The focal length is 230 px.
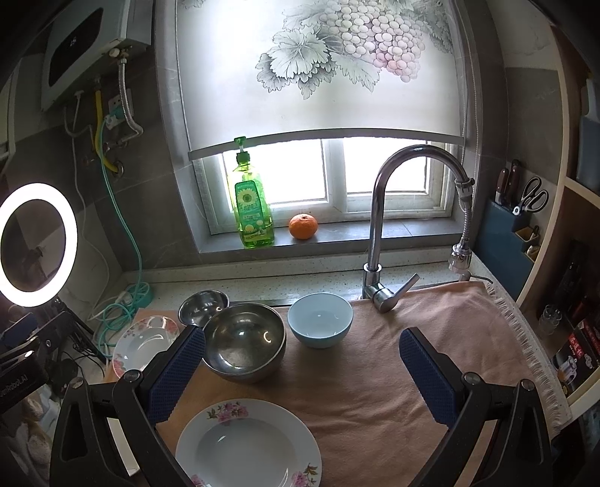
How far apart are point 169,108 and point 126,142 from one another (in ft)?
0.478

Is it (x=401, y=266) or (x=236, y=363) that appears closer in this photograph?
(x=236, y=363)

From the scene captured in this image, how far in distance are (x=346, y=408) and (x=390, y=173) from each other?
37.1cm

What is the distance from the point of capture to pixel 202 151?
1.688 feet

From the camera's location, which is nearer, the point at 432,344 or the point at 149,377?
the point at 149,377

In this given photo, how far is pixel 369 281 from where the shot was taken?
0.462 m

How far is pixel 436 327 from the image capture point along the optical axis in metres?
0.375

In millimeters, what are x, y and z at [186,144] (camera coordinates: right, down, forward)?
(-303, -305, 499)

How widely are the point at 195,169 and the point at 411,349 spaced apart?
26.71 inches

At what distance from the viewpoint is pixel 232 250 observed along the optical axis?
24.05 inches

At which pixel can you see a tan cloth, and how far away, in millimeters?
(375,375), 328 millimeters

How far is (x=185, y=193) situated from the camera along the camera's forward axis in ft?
1.769

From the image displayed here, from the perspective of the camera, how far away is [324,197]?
67.5cm

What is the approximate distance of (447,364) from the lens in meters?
0.074

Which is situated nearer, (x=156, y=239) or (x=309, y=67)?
(x=309, y=67)

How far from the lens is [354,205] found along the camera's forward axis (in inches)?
26.81

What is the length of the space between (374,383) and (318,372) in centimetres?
9.2

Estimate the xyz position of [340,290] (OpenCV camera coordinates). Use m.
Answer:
(0.095, 0.075, 0.562)
